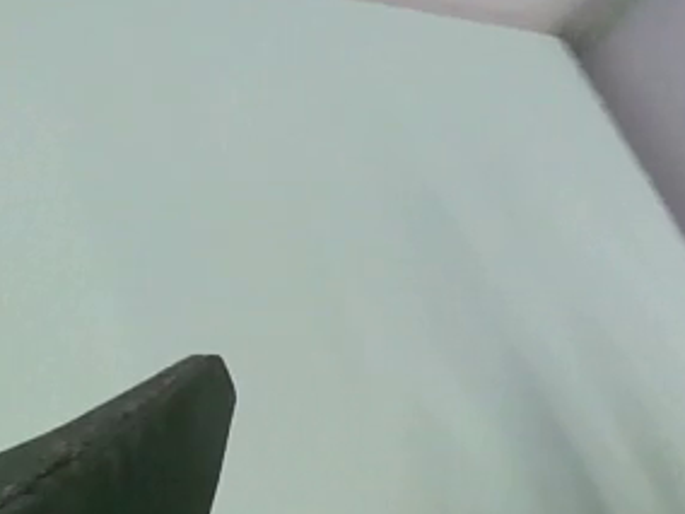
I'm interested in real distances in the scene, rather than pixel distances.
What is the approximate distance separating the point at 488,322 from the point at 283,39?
28.0 cm

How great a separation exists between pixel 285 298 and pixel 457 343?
135 millimetres

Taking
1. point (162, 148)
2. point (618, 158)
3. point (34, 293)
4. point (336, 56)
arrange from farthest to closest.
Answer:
1. point (618, 158)
2. point (336, 56)
3. point (162, 148)
4. point (34, 293)

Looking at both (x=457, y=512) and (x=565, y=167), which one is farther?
(x=565, y=167)

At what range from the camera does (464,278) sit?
0.720 meters

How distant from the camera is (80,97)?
63.5 cm

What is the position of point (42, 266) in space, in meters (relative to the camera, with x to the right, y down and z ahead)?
(-0.161, 0.005, 0.550)

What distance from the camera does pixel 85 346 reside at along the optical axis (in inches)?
21.01

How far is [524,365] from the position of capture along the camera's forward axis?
2.294ft

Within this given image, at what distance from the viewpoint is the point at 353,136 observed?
29.57 inches

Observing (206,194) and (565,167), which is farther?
(565,167)

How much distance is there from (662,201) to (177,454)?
2.929ft

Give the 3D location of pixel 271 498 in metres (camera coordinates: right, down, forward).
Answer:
(-0.038, 0.133, 0.533)

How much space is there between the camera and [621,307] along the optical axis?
0.805m

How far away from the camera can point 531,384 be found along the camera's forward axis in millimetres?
690

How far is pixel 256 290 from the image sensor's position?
614 mm

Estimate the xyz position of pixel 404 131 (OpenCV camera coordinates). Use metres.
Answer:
(0.053, -0.104, 0.787)

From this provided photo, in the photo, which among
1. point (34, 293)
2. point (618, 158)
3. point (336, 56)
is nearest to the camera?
point (34, 293)

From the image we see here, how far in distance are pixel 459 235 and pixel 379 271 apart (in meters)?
0.097

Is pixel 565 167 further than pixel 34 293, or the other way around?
pixel 565 167

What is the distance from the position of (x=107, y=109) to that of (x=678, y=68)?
64.6 centimetres

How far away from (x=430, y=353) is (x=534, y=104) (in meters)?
0.366

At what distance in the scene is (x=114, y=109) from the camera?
0.642 metres
